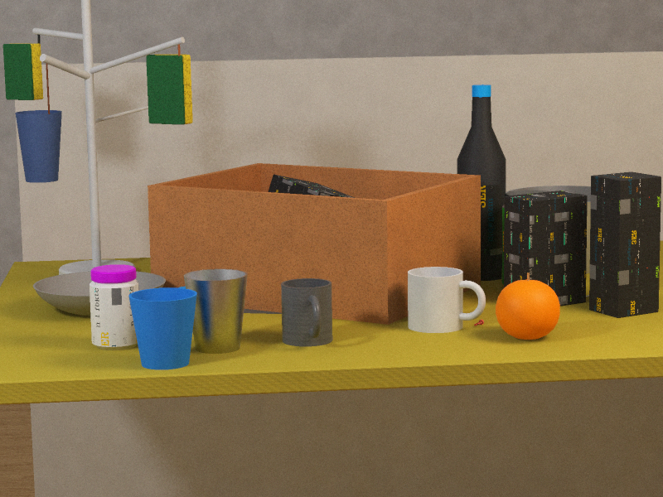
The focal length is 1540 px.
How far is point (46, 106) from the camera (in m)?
2.841
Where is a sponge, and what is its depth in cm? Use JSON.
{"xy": [169, 89], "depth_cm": 236.8}
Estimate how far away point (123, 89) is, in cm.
284.9
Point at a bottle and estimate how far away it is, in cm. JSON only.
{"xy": [491, 173], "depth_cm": 237.6}
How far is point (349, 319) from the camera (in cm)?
213.7
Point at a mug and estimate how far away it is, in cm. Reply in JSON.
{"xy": [439, 300], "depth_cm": 204.9}
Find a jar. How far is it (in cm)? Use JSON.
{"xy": [113, 306], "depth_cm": 197.3}
